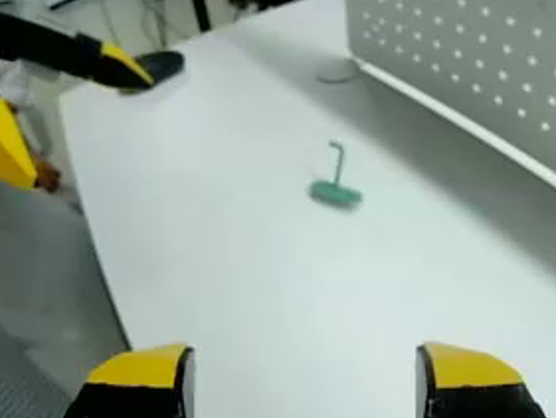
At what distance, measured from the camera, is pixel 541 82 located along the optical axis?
11.06 inches

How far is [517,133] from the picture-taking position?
0.331 meters

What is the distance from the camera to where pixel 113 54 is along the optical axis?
0.266 metres

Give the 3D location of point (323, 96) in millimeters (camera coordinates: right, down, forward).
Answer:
(51, -126, 456)

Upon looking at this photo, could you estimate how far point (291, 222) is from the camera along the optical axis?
338 mm

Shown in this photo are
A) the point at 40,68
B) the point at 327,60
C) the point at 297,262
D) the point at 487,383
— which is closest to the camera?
the point at 487,383

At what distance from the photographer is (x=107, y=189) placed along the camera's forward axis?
39.6 centimetres

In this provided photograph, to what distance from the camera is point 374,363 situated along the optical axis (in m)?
0.249

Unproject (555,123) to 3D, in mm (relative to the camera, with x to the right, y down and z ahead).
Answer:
(230, -64, 289)

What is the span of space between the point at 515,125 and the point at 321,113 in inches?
7.87

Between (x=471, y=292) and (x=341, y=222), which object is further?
(x=341, y=222)

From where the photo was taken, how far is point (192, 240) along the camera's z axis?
0.338 metres

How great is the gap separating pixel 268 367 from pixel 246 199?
15.4cm

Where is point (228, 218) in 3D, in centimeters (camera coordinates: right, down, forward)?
(-4.1, 0.9, 35.1)

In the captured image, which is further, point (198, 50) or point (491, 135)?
point (198, 50)

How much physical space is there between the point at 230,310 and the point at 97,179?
21.8 cm

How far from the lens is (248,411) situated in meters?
0.238

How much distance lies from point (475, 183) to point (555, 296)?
125mm

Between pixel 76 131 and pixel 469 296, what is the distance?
1.543 feet

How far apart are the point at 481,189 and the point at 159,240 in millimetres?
277

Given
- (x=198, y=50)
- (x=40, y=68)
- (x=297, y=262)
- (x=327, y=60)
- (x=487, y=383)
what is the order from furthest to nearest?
(x=198, y=50)
(x=327, y=60)
(x=297, y=262)
(x=40, y=68)
(x=487, y=383)

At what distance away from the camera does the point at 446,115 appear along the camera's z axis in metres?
0.402
